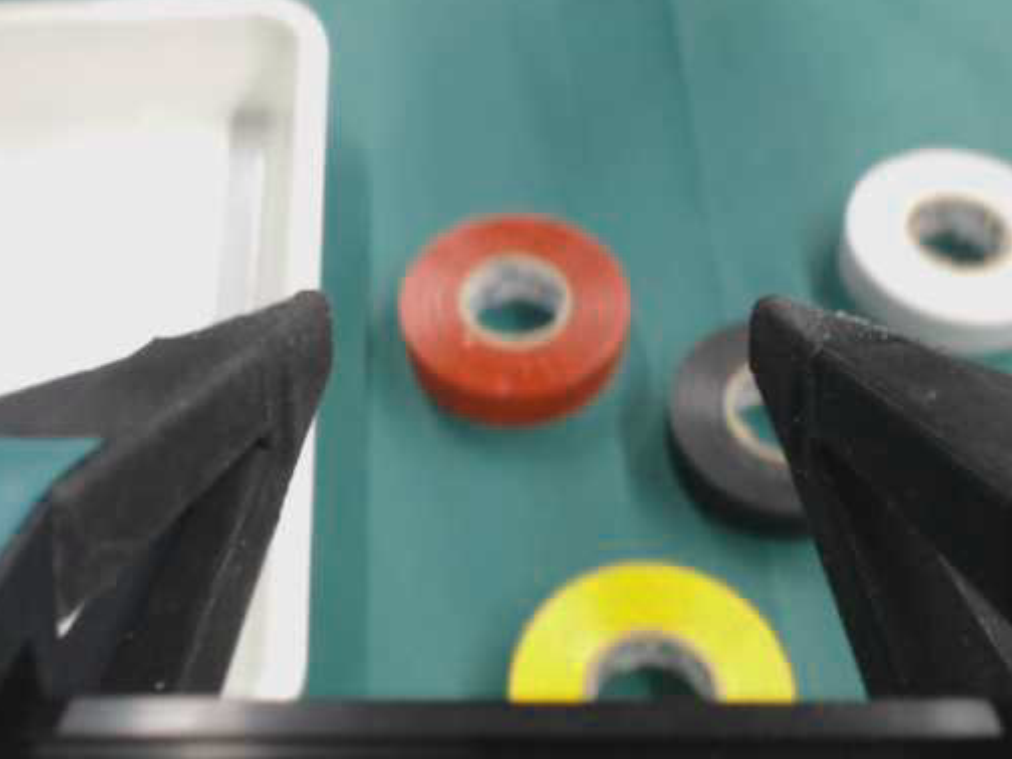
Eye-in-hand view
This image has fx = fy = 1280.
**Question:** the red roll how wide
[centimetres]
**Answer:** 7.3

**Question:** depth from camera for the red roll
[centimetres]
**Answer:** 40.3

